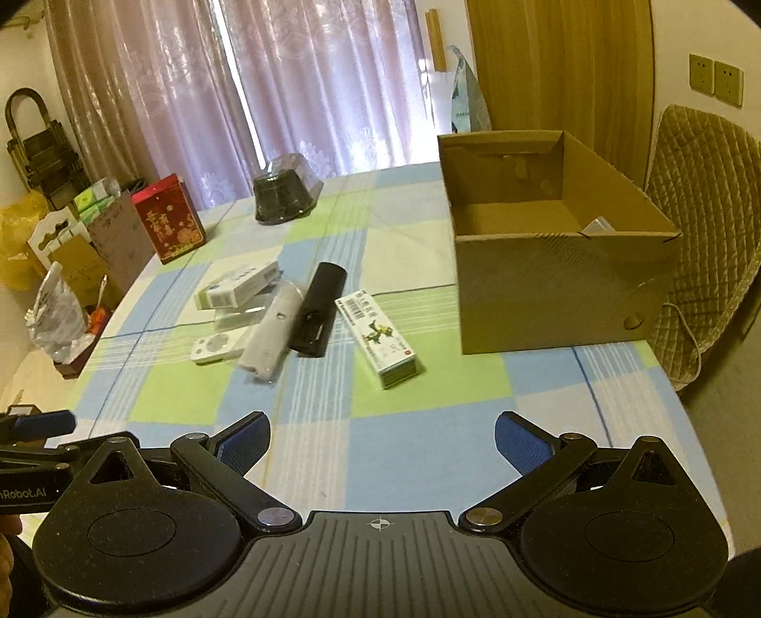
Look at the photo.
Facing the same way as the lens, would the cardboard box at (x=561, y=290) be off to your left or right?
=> right
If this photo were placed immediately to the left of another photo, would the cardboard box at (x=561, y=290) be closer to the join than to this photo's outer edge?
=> yes
